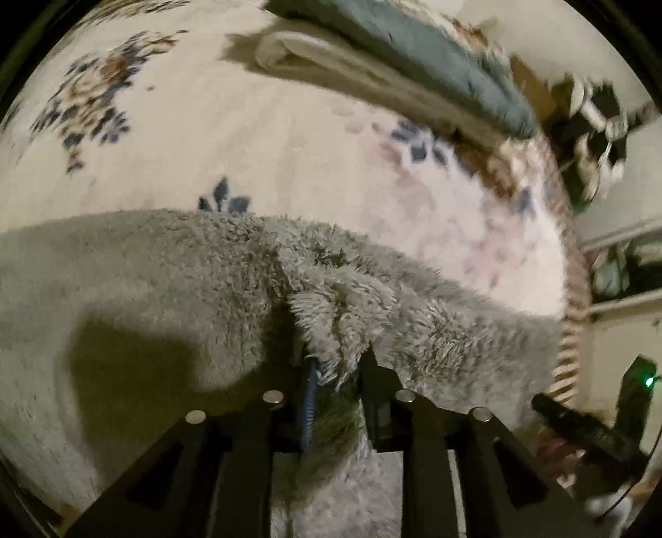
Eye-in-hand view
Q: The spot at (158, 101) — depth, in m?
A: 0.141m.
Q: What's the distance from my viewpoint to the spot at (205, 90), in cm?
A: 15.5cm.
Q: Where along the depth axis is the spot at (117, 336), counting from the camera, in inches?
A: 4.1in.
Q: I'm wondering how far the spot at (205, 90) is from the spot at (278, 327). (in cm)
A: 20.9cm.
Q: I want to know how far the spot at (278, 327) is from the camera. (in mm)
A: 126mm.
